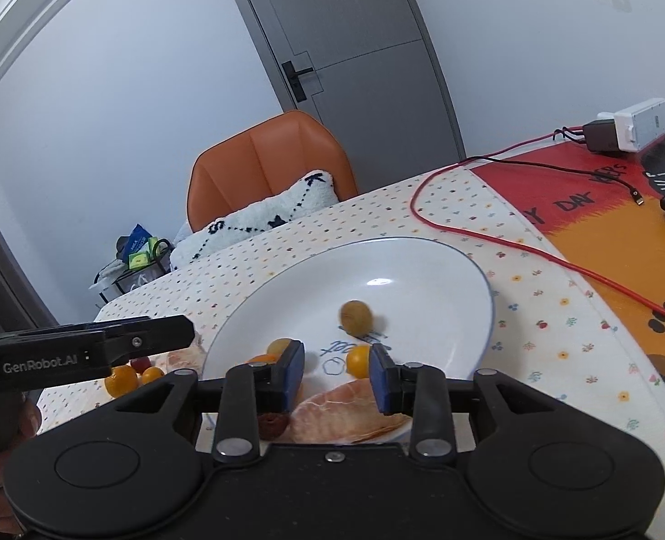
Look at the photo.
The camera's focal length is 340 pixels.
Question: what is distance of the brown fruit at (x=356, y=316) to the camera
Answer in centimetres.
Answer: 25.0 centimetres

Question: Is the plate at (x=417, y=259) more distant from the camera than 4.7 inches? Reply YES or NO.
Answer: YES

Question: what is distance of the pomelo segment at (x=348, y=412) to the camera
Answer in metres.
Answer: 0.175 metres

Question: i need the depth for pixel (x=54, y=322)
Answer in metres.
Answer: 2.178 metres

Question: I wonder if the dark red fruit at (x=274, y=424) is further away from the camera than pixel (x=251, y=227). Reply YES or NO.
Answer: NO

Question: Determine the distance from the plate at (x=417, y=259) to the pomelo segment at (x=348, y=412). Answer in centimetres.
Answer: 14.0 centimetres

